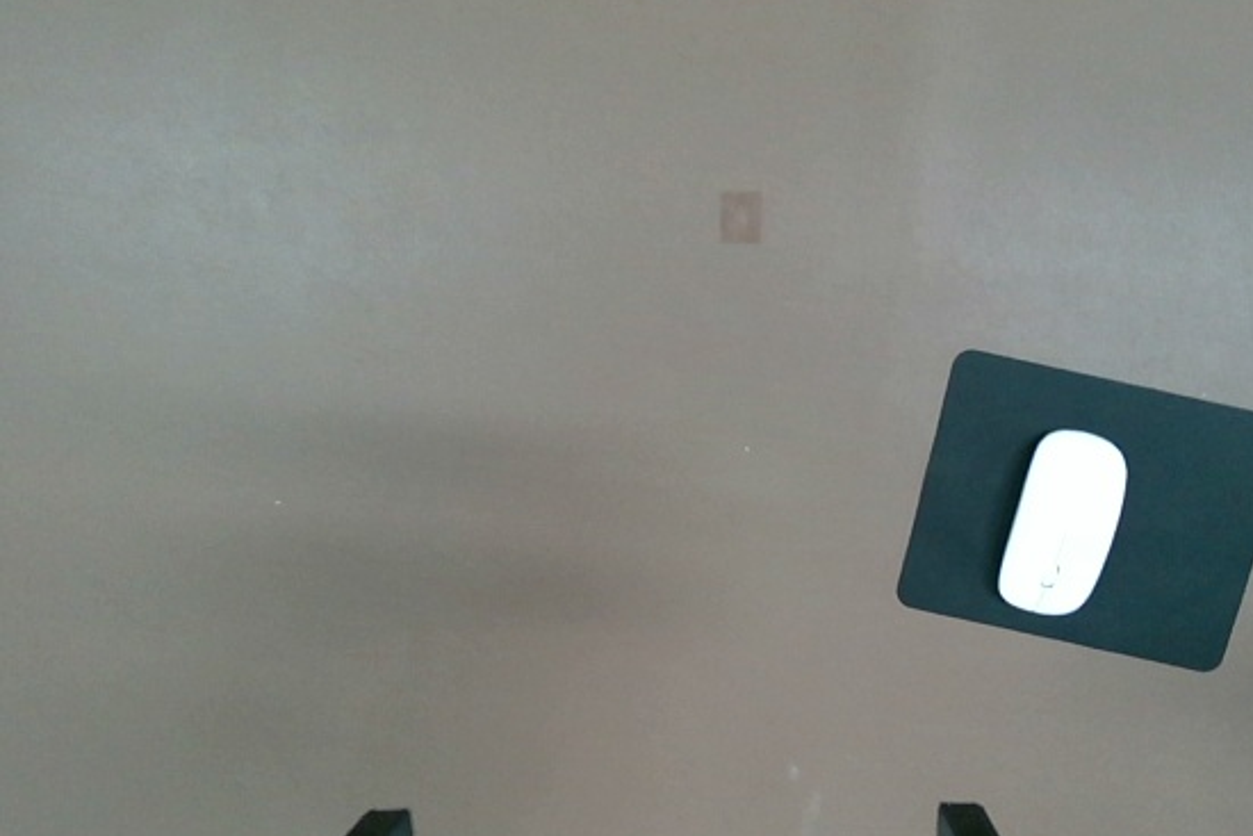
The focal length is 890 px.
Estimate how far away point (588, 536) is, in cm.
55.9
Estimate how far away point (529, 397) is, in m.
0.547
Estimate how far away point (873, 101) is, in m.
0.505
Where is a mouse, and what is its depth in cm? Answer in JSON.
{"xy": [1062, 522], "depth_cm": 51.6}
